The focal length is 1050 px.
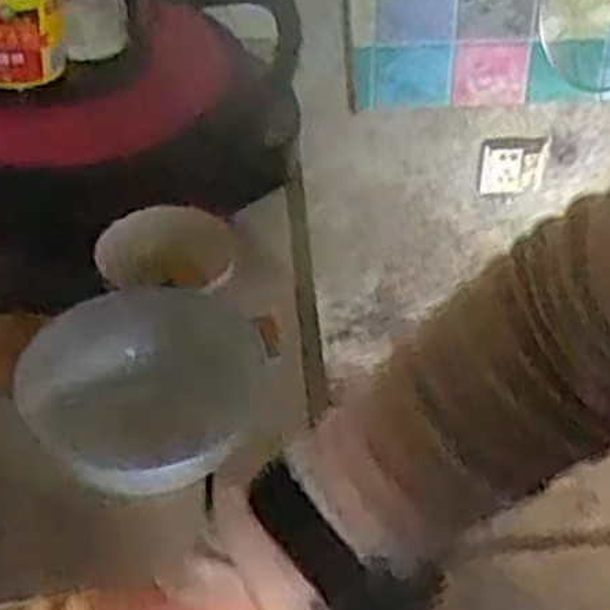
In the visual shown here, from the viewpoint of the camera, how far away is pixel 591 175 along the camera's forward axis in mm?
1387

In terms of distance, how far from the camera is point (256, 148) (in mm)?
1013

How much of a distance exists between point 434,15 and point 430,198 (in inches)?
11.04

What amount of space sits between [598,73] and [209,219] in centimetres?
57.6

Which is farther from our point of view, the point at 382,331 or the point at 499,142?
the point at 382,331

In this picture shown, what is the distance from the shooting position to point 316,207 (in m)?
1.348

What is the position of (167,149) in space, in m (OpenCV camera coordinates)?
(-0.122, -0.139, 0.937)

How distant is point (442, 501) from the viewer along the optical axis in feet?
1.432

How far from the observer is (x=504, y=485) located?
17.21 inches

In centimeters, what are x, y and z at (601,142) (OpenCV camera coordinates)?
(39.1, -21.4, 135.2)

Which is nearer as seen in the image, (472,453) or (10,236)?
(472,453)

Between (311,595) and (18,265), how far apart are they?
613 mm

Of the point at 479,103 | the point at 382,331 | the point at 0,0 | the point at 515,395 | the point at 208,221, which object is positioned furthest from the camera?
the point at 382,331

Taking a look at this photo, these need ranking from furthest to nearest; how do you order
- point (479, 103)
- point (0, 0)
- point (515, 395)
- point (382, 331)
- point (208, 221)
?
point (382, 331) > point (479, 103) > point (208, 221) > point (0, 0) > point (515, 395)

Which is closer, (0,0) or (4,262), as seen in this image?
(0,0)

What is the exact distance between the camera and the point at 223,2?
1.035 m

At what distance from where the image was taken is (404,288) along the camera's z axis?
5.060ft

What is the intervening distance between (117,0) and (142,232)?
0.218 meters

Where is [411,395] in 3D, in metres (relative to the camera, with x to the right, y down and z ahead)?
(0.044, 0.037, 0.433)

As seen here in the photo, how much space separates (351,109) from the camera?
1228 millimetres

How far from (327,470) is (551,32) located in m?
0.890

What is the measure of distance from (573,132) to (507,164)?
0.310 ft

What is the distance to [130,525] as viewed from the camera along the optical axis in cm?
81.7
